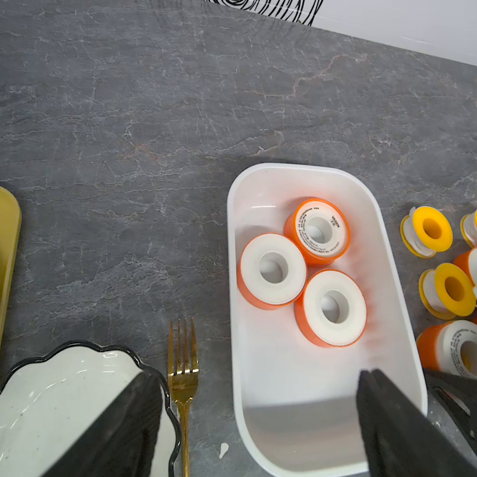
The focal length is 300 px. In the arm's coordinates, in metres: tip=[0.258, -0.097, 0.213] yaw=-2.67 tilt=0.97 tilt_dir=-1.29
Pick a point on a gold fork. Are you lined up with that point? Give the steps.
Gold fork: at (184, 369)
Going straight down, the gripper lands at: (199, 380)
Gap right in the picture ≈ -0.014 m
Gap up in the picture ≈ 0.008 m
Picture right, in the arm's axes = (cos(yaw), sin(yaw)) = (cos(-2.67), sin(-2.67)) = (-0.891, -0.454)
Picture up, in the arm's axes = (-sin(yaw), cos(yaw)) = (0.454, -0.891)
Move = gap right × picture right + gap up × picture up = -0.014 × (-0.891, -0.454) + 0.008 × (0.454, -0.891) = (0.016, -0.001) m
New position = tip + move = (0.258, -0.097) + (0.016, -0.001) = (0.274, -0.098) m
Distance to move = √(0.016² + (-0.001)²) = 0.016 m
Lined up (within 0.02 m)? 0.016 < 0.02, so yes
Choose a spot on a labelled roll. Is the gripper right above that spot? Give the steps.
Labelled roll: at (331, 305)
Going straight down, the gripper lands at: (199, 380)
Gap right in the picture ≈ 0.132 m
Gap up in the picture ≈ 0.065 m
Picture right, in the arm's axes = (cos(yaw), sin(yaw)) = (cos(-2.67), sin(-2.67)) = (-0.891, -0.454)
Picture up, in the arm's axes = (-sin(yaw), cos(yaw)) = (0.454, -0.891)
Move = gap right × picture right + gap up × picture up = 0.132 × (-0.891, -0.454) + 0.065 × (0.454, -0.891) = (-0.088, -0.118) m
New position = tip + move = (0.258, -0.097) + (-0.088, -0.118) = (0.170, -0.215) m
Distance to move = √((-0.088)² + (-0.118)²) = 0.147 m
Lined up (within 0.02 m)? 0.147 ≥ 0.02, so no
